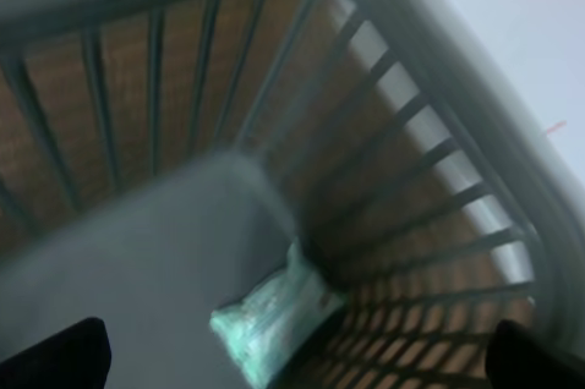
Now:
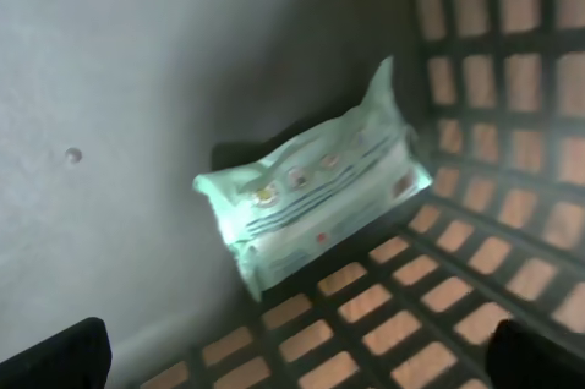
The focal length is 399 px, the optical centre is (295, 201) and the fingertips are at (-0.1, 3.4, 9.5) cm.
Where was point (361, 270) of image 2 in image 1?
[327, 361]
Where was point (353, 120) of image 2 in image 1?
[284, 271]
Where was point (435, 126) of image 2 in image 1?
[334, 266]
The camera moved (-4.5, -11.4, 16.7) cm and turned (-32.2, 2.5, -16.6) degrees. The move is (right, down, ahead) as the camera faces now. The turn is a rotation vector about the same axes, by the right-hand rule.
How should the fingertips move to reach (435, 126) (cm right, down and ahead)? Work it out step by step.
Match in image 1: (334, 266)
Lens distortion: small
With the camera's turn undone = (334, 266) rotated by (32.2, -2.5, 16.6) degrees = (331, 42)
Disparity in x = 331 − 435 = -104 px
Pixels from centre = 331 − 295 = 36 px
Depth = (focal length × move right − pixels from centre × move ahead) ÷ disparity = (399 × (-4.5) − 36 × 16.7) ÷ (-104) = (-1795.5 − 601.2) ÷ (-104) = -2396.7 ÷ (-104) = 23.0 cm
Right of the camera = (x − centre x) × depth ÷ focal length = (435 − 295) × 23.0 ÷ 399 = 8.1 cm
Down from the camera = (y − centre y) × depth ÷ focal length = (126 − 201) × 23.0 ÷ 399 = -4.3 cm
Offset = (right, down, depth) − fingertips = (8.1, -4.3, 23.0) − (-0.1, 3.4, 9.5) = (8.2, -7.7, 13.5) cm
Would closing now pinch that exact spot? no
